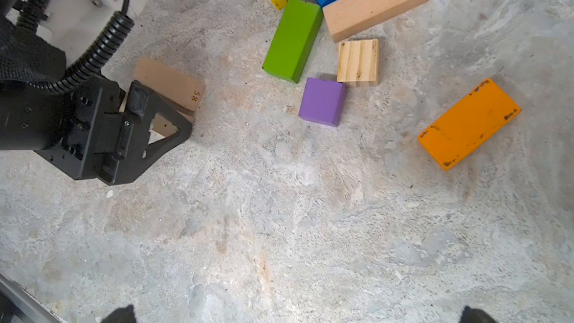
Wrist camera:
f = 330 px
Which of the purple wooden cube seen at (x=322, y=102) or the green wooden bar seen at (x=293, y=39) has the larger y coordinate if y increases upward in the image? the green wooden bar
Would the claim 'the green wooden bar seen at (x=293, y=39) sits to the left of the orange wooden bar seen at (x=469, y=124) from the camera's view' be accurate? yes
If you scanned the image starting at its left edge, which would you reach last, the orange wooden bar seen at (x=469, y=124) or the purple wooden cube seen at (x=322, y=102)? the orange wooden bar
If the image is covered over from the bottom upward, is the purple wooden cube seen at (x=322, y=102) hidden before the long tan wooden bar seen at (x=375, y=1)? yes
